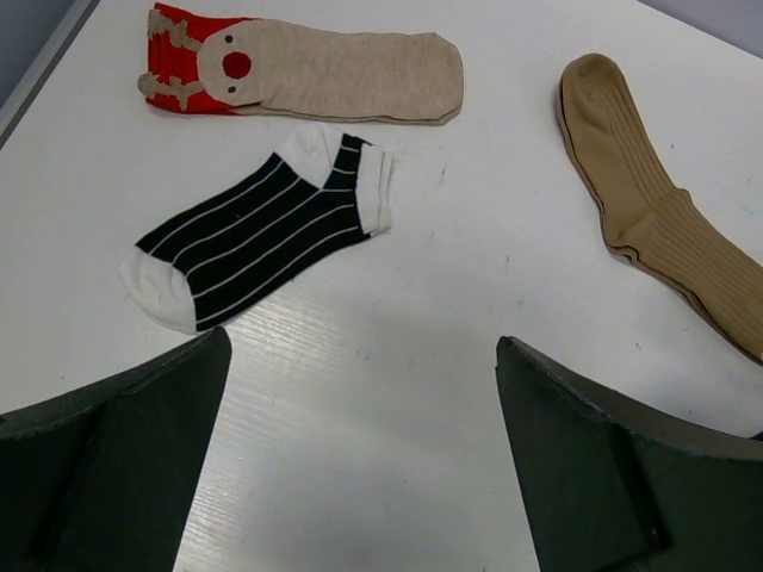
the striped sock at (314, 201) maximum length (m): 0.204
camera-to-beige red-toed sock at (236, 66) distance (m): 0.353
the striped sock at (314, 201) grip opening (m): 0.080
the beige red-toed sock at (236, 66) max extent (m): 0.243
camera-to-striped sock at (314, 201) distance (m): 0.342
